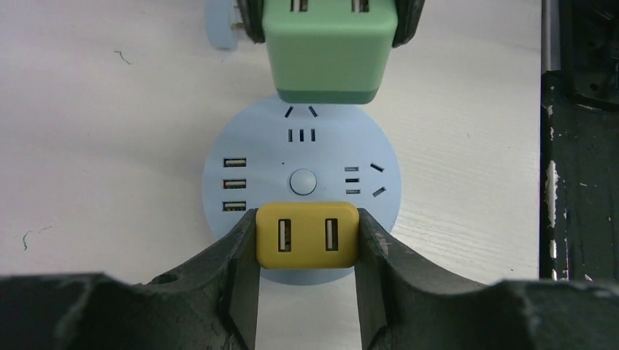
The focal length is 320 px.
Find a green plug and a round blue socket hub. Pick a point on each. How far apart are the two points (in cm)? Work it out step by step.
Green plug: pixel (328, 36), depth ≈ 9.1 cm
Round blue socket hub: pixel (299, 152), depth ≈ 18.1 cm
Offset across the image ≈ 3.0 cm
Depth offset = 18.1 − 9.1 = 9.0 cm
Total distance = √(offset across the image² + depth offset²) = √(3.0² + 9.0²) = 9.5 cm
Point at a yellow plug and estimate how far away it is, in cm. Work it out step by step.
Pixel: (306, 231)
Edges: (307, 203), (307, 268)
Span in the image = 268 − 203 = 65 px
Real span ≈ 2.5 cm
Distance = focal length × real span ÷ span in the image = 320 × 2.5 ÷ 65 = 12.3 cm
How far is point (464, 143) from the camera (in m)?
0.219
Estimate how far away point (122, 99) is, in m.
0.217
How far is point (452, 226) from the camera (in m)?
0.200
